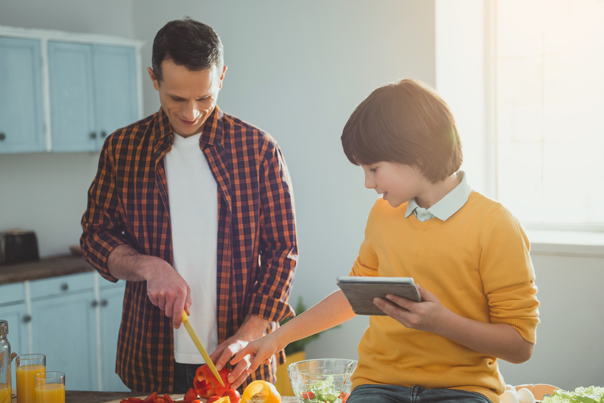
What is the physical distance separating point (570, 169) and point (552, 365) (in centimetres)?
104

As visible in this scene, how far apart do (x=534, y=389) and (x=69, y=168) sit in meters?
3.52

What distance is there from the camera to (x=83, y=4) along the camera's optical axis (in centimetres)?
415

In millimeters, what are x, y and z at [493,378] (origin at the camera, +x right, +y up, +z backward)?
(396, -368, -1195)

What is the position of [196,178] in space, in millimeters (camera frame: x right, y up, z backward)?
(-328, 71, -1771)

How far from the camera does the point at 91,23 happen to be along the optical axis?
4.21 meters

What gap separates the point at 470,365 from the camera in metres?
1.19

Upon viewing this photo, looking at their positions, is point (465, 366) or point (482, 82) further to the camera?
point (482, 82)

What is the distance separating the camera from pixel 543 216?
3.20 meters

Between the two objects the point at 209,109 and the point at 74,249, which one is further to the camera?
the point at 74,249

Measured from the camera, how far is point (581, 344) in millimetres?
2760

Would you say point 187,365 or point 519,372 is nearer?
point 187,365

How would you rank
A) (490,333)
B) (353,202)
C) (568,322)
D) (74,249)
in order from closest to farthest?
(490,333), (568,322), (353,202), (74,249)

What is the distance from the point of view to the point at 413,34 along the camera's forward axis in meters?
3.02

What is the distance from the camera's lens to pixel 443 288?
1222 mm

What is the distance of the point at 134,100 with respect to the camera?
13.3 ft

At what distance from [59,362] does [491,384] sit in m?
3.05

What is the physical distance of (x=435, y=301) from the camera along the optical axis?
1.10m

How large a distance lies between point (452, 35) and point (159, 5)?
2287 mm

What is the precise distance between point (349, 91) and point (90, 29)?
2131 mm

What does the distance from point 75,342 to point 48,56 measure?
1810mm

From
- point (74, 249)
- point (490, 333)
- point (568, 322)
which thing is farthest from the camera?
point (74, 249)

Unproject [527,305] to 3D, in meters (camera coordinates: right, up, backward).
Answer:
(0.44, -0.20, -1.14)
